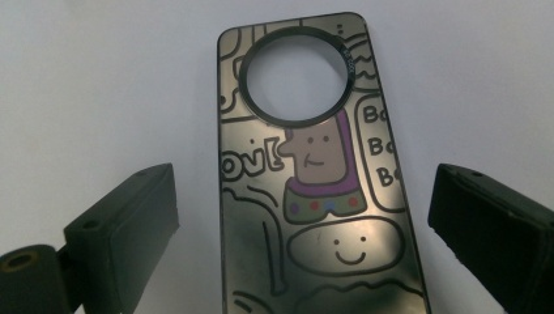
depth offset the spot at 337,54 relative to the phone case seen at 316,177	2.7 cm
farther one between the spot at 399,211 and the spot at 26,266	The spot at 399,211
the spot at 337,54–the phone case seen at 316,177 distance	6.9 cm
the spot at 447,267 observed depth	11.5 cm
nearer the camera, the spot at 350,202 or the spot at 524,47	The spot at 350,202
estimated depth of the spot at 399,111	13.6 cm
